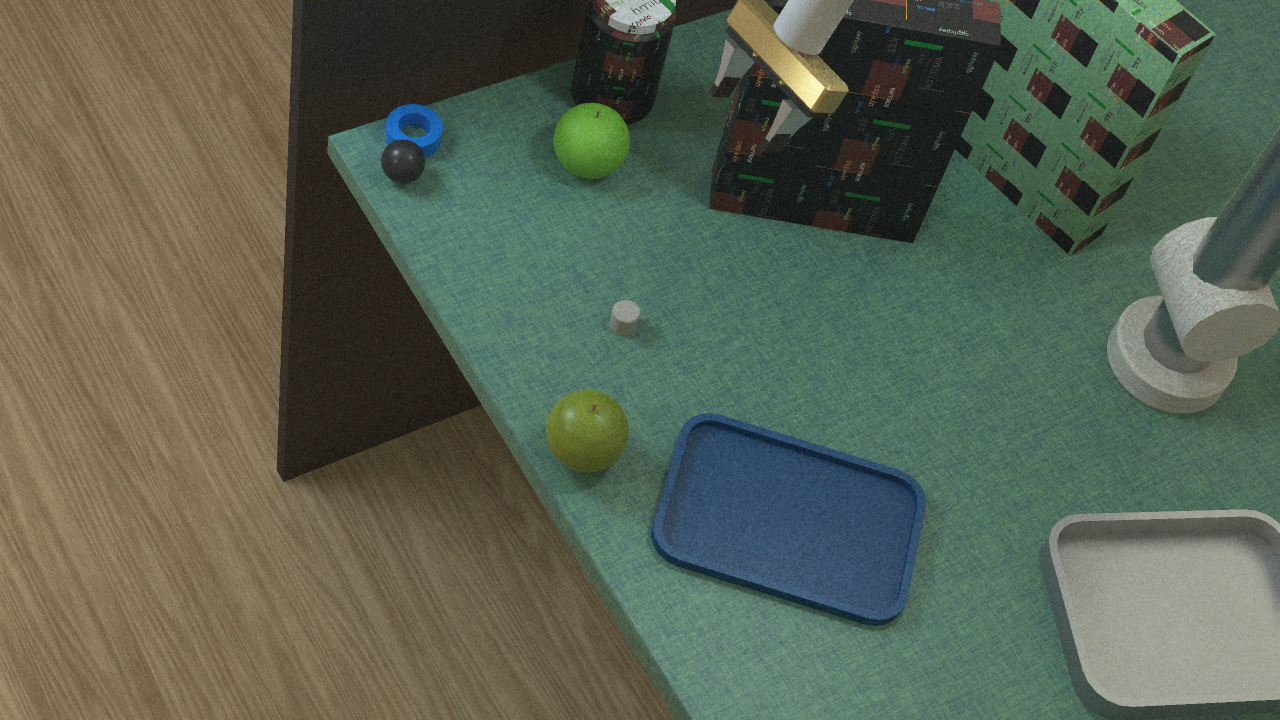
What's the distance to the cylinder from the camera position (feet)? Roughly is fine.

Around 6 ft.

